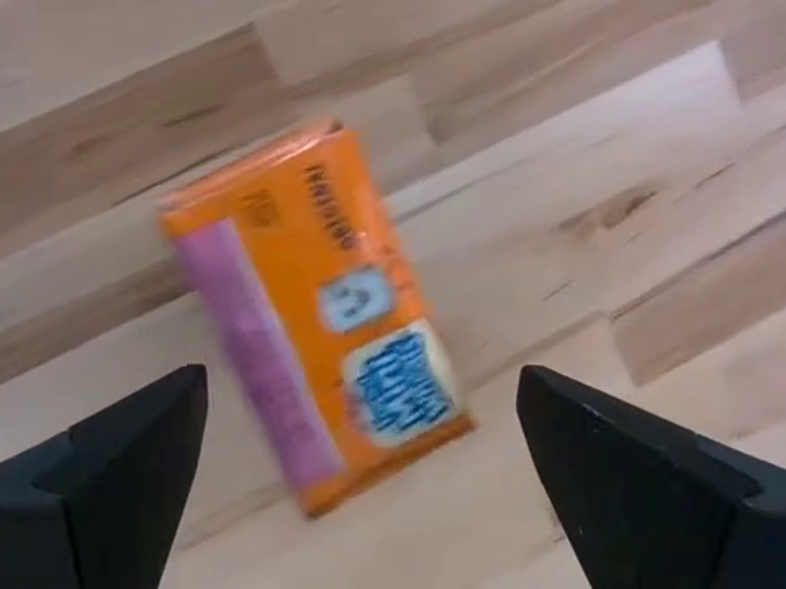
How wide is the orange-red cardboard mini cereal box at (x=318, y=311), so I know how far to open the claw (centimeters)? Approximately 4.2 centimeters
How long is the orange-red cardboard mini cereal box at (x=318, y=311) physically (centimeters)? Approximately 7.1 centimeters
